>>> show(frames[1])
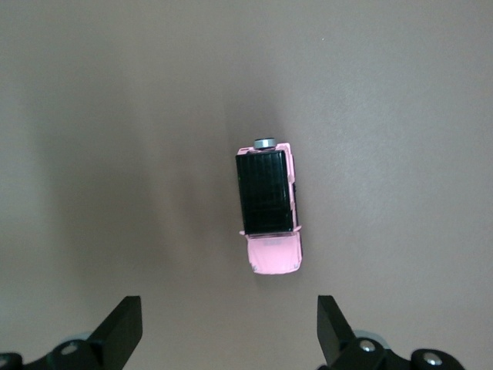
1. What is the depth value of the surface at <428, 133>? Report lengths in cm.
26.7
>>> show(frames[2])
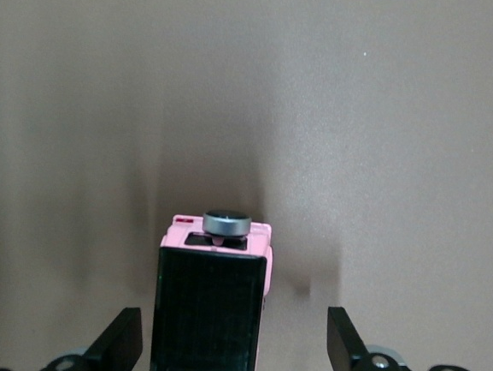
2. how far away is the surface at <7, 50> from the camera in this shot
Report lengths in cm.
17.1
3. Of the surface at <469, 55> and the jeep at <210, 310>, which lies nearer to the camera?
jeep at <210, 310>
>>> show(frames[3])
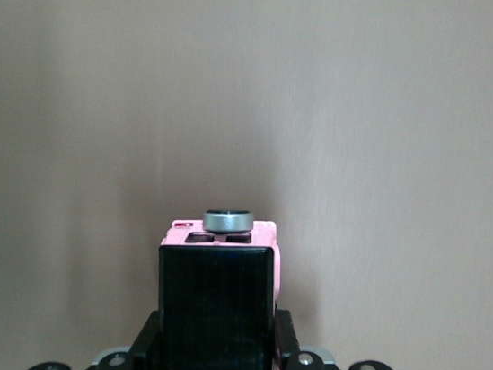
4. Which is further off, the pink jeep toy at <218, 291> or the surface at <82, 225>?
surface at <82, 225>
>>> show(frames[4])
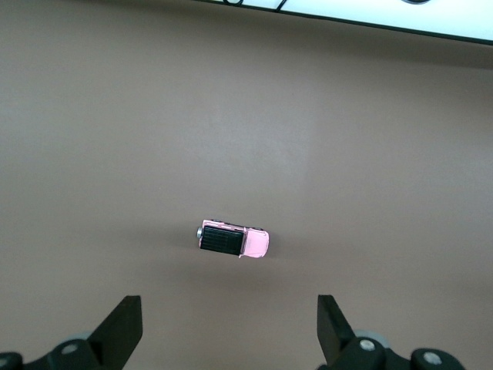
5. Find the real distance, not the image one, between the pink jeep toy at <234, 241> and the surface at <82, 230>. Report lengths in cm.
29.1
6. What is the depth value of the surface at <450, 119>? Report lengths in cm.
57.7
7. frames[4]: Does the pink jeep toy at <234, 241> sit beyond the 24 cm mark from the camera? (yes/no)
Yes.
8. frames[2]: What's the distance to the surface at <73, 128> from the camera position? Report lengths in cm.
17.3
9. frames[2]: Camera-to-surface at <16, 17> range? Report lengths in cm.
17.0
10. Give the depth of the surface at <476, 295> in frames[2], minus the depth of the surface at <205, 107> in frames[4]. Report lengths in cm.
-38.3
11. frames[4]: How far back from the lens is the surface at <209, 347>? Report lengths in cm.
57.7
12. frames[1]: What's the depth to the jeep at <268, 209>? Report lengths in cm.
25.6
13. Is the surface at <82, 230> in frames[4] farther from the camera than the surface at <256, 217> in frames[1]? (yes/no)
Yes.
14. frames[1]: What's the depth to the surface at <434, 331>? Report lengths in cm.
29.0
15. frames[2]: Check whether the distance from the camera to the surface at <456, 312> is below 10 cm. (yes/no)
No.
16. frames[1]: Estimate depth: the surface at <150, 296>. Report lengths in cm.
33.9
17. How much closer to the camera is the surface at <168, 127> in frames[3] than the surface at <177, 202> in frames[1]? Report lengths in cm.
15.1
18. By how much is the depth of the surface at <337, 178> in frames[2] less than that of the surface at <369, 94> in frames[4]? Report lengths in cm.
39.6
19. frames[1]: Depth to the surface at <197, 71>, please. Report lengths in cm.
29.6
